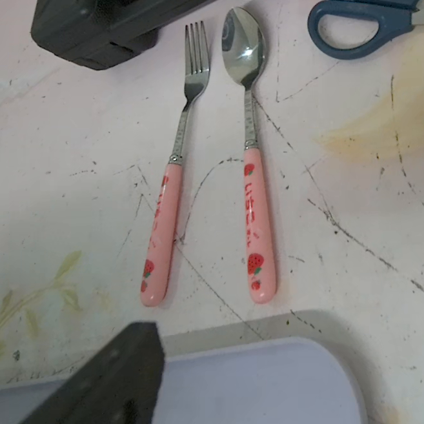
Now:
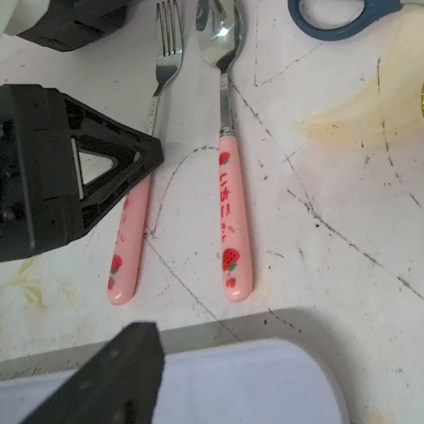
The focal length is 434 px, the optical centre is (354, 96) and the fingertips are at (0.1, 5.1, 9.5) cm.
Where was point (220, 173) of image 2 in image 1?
[245, 183]
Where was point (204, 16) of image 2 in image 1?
[230, 37]
